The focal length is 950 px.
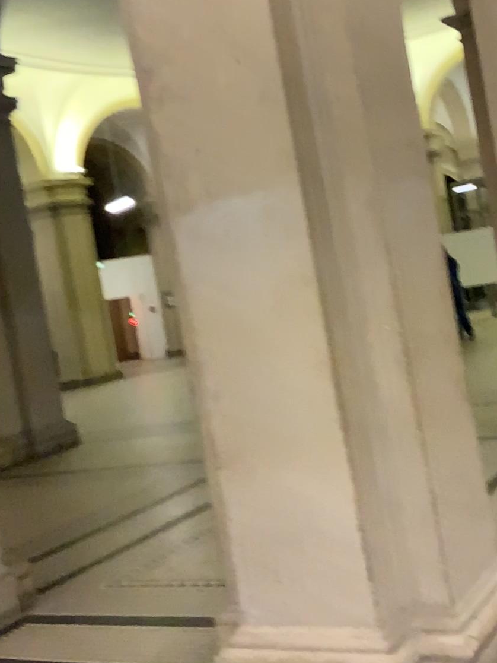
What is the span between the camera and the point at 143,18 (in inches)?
129

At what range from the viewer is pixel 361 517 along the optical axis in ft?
10.3

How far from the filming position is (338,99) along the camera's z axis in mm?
3143

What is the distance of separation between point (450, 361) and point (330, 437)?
1.89 ft

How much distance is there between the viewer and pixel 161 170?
133 inches

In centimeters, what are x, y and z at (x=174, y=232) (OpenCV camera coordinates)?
(-27, -36, 348)

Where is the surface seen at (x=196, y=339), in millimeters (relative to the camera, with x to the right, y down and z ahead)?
(-188, 28, 3498)

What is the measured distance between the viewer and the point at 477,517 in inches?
130

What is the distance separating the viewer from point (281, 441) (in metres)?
3.22

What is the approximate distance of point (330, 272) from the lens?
126 inches

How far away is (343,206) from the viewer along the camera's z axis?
316 cm

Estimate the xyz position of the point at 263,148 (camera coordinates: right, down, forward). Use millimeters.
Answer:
(50, -607, 3118)

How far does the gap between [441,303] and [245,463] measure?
912 millimetres

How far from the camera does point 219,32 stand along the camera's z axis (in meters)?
3.17
